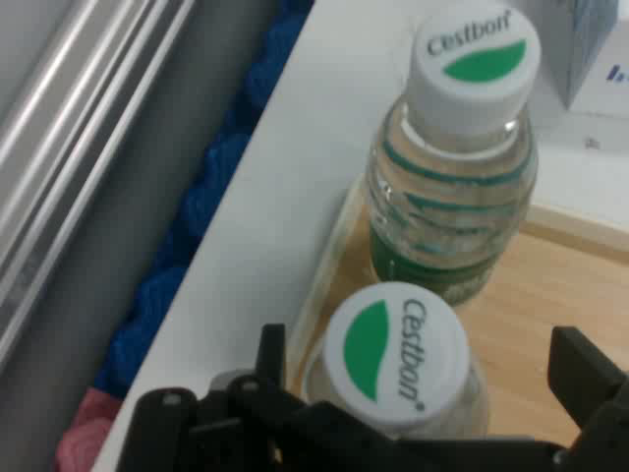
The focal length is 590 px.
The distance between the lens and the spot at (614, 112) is 34.3 cm.
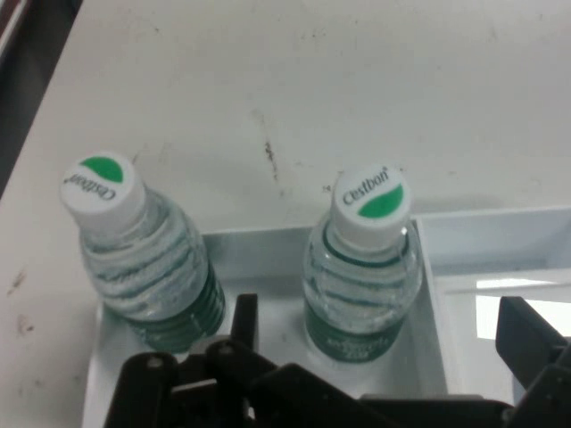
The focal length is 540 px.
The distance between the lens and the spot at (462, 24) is 51.1 cm.
